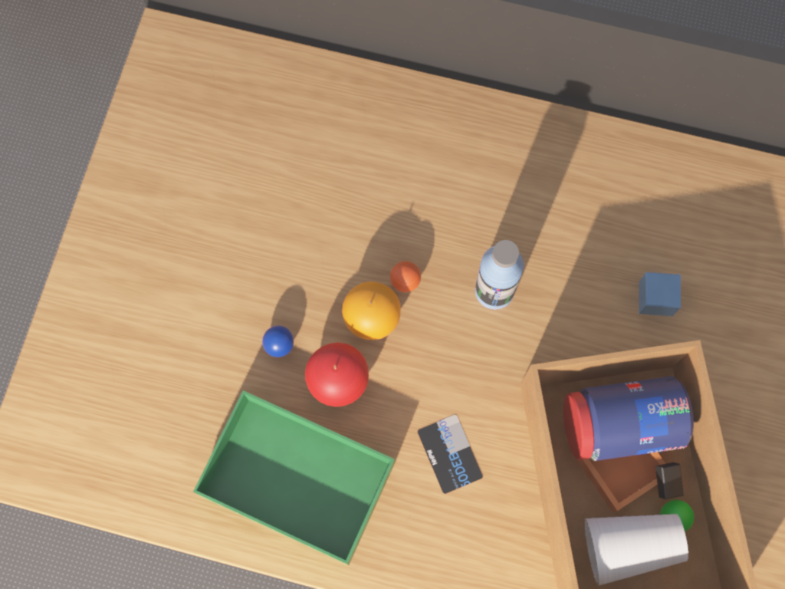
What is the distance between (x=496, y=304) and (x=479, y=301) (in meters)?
0.033

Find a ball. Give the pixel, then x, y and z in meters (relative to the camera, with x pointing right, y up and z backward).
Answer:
[277, 340], at (-0.143, -0.058, -1.373)

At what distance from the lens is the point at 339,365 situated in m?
1.330

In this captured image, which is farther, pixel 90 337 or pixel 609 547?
pixel 90 337

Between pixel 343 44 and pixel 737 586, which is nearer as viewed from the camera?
pixel 737 586

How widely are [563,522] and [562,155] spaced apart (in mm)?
508

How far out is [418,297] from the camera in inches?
56.23

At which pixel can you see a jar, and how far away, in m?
(628, 419), 1.264 m

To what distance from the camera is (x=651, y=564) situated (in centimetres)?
125.9

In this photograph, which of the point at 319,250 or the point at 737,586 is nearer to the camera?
the point at 737,586

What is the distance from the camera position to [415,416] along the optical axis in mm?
1386

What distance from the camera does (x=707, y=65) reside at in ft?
4.406

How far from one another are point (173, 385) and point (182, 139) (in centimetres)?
33.8

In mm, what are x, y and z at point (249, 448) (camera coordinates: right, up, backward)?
(-178, -191, -1373)

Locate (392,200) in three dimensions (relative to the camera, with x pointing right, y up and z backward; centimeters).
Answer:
(-0.1, 12.5, -146.5)

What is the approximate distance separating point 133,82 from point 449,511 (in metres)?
0.720

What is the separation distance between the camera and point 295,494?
135.7 cm

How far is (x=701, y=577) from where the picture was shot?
1326 millimetres

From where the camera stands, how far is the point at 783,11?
99.44 inches
